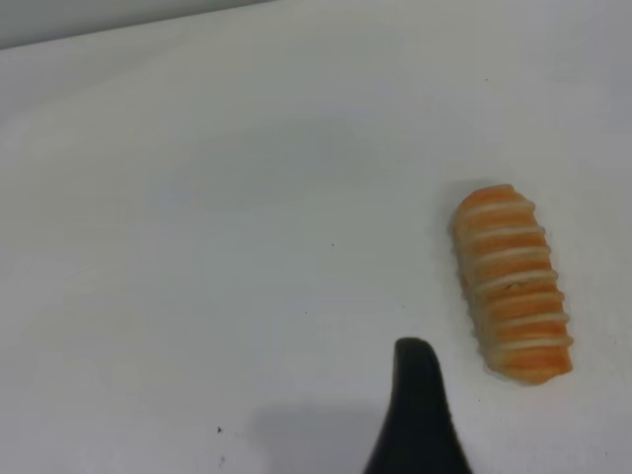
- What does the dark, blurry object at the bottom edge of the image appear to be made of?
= It appears to be made of a dark plastic or rubber material.
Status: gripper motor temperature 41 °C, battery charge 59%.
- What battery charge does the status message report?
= The status message reports a battery charge of 59%.
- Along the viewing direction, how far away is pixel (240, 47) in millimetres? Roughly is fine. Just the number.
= 550
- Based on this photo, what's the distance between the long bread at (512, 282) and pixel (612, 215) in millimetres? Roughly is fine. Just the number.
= 124
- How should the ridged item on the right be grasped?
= It should be grasped gently across its narrow sides, in case it is soft and easily crushed.
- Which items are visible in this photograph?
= A ridged orange-brown bread-like item, a white surface and a dark gripper finger.
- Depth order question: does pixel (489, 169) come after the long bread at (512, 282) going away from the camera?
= yes
